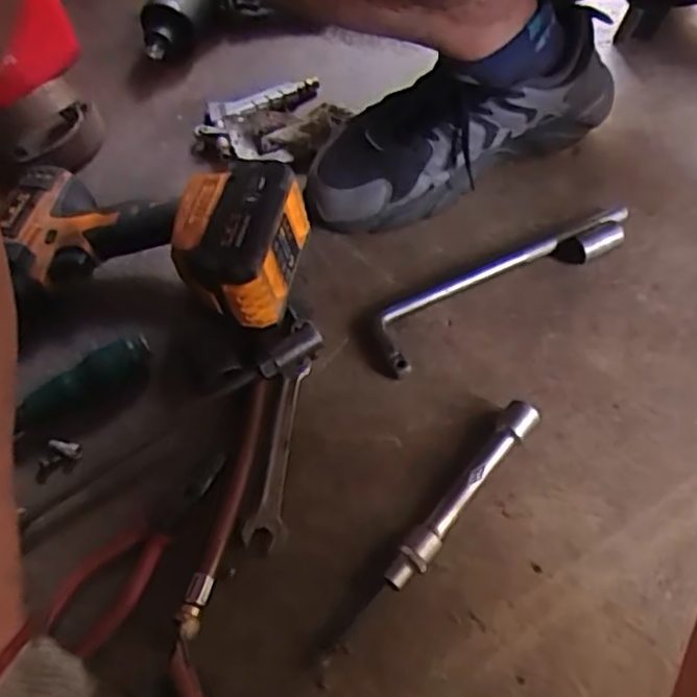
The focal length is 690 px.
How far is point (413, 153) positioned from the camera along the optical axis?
1.791 feet

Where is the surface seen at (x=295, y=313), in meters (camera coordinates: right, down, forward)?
(-0.040, -0.027, 0.529)

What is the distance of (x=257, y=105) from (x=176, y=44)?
0.416 ft

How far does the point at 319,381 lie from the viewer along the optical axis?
498 millimetres

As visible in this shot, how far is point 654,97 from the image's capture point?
2.189 feet

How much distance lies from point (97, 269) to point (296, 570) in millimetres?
290

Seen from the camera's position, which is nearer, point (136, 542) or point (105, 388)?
point (136, 542)

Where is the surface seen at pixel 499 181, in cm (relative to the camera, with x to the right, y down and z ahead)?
(13.1, -14.6, 60.1)

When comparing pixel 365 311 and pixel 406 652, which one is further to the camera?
pixel 365 311

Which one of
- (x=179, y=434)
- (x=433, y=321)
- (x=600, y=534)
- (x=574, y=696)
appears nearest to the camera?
(x=574, y=696)

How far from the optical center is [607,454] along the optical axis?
18.16 inches

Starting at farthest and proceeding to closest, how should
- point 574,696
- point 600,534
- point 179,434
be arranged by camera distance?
point 179,434 → point 600,534 → point 574,696

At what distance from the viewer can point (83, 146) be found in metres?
0.667

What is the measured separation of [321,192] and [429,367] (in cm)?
17.5

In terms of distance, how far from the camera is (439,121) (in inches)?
21.18

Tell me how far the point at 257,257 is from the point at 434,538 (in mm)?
213

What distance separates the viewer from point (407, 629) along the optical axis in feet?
1.319

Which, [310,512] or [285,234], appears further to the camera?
[285,234]

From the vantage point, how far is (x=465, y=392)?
0.486 meters

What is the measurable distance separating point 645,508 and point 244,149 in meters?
0.446

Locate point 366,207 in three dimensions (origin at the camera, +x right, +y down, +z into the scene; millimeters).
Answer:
(15, -113, 550)

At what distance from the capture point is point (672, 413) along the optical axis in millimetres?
469

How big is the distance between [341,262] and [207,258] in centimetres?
13.6
